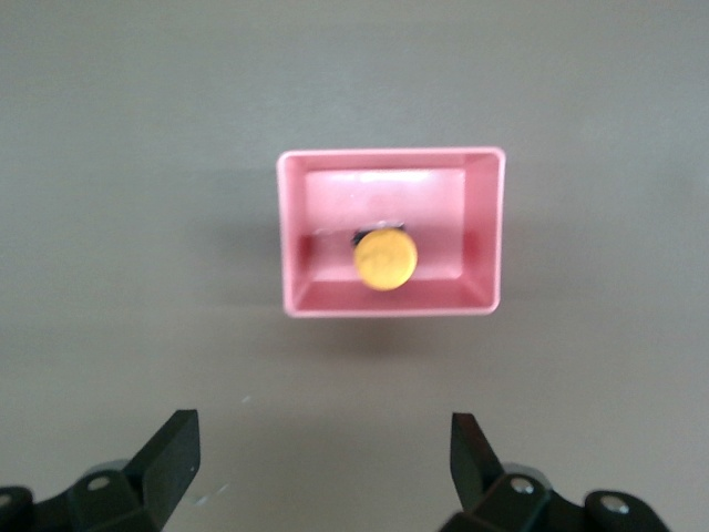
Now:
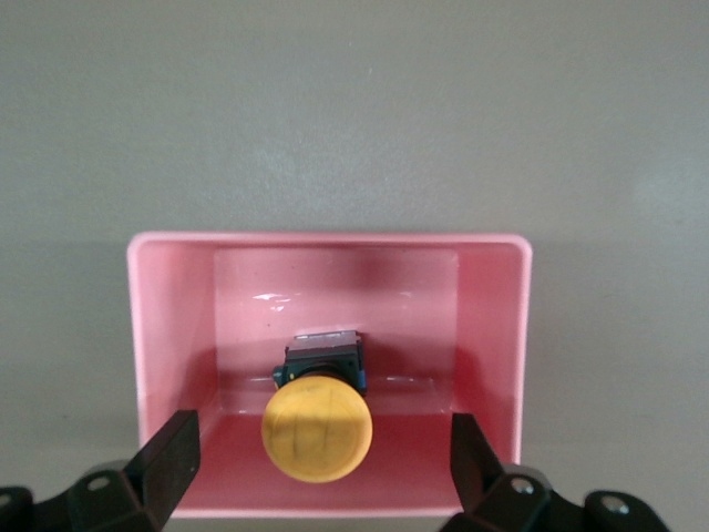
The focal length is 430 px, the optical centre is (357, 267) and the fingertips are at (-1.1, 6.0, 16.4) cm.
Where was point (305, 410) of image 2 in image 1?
[379, 246]
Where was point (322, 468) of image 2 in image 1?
[388, 279]
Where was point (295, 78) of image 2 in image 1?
[356, 57]
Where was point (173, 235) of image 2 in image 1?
[299, 153]
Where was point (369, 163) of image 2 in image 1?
[406, 112]
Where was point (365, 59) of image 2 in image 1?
[401, 43]
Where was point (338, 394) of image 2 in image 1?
[397, 237]
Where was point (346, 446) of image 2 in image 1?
[401, 266]
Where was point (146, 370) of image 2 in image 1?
[287, 234]
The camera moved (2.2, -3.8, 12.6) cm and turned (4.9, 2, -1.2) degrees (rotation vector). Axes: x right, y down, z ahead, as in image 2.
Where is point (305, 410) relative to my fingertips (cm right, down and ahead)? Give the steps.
Match in image 1: (379, 246)
Lens distortion: small
Without the rotation = (379, 246) rotated by (-4.9, -2, 1.2) degrees = (364, 283)
Shift in y = 283 - 410 = -127 px
Pixels from centre = 283 - 267 = 16 px
Depth = (focal length × move down - pixels from centre × move ahead) / shift = (430 × (-3.8) - 16 × 12.6) / (-127) = (-1634 - 201.6) / (-127) = -1835.6 / (-127) = 14.5 cm
Right of the camera = (x - centre x) × depth / focal length = (305 - 357) × 14.5 / 430 = -1.8 cm
Down from the camera = (y - centre y) × depth / focal length = (410 - 267) × 14.5 / 430 = 4.8 cm
Offset = (right, down, depth) - fingertips = (-1.8, 4.8, 14.5) - (-1.1, 6.0, 16.4) = (-0.7, -1.2, -1.9) cm
Would closing now pinch that exact spot? maybe
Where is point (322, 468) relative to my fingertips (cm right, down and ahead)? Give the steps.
Match in image 1: (388, 279)
Lens distortion: small
Without the rotation = (388, 279) rotated by (-4.9, -2, 1.2) degrees = (372, 316)
Shift in y = 316 - 468 = -152 px
Pixels from centre = 316 - 267 = 49 px
Depth = (focal length × move down - pixels from centre × move ahead) / shift = (430 × (-3.8) - 49 × 12.6) / (-152) = (-1634 - 617.4) / (-152) = -2251.4 / (-152) = 14.8 cm
Right of the camera = (x - centre x) × depth / focal length = (322 - 357) × 14.8 / 430 = -1.2 cm
Down from the camera = (y - centre y) × depth / focal length = (468 - 267) × 14.8 / 430 = 6.9 cm
Offset = (right, down, depth) - fingertips = (-1.2, 6.9, 14.8) - (-1.1, 6.0, 16.4) = (-0.1, 0.9, -1.6) cm
Would closing now pinch that exact spot? yes
